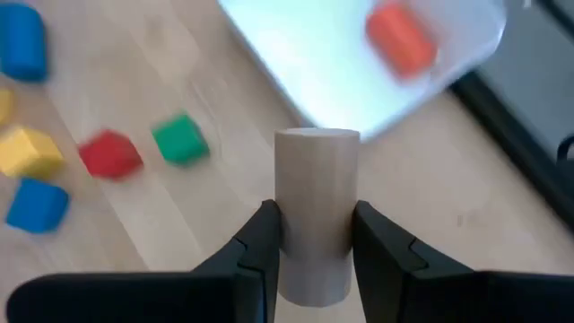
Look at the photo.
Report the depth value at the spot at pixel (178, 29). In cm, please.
Roughly 27.7 cm.
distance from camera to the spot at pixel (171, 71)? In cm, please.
Roughly 26.9 cm.
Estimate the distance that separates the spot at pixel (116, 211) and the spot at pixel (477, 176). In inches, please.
Roughly 12.2 in.
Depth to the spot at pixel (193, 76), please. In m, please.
Roughly 0.268 m.
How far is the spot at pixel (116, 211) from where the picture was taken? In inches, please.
Roughly 9.8 in.
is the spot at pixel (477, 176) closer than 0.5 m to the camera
Yep.
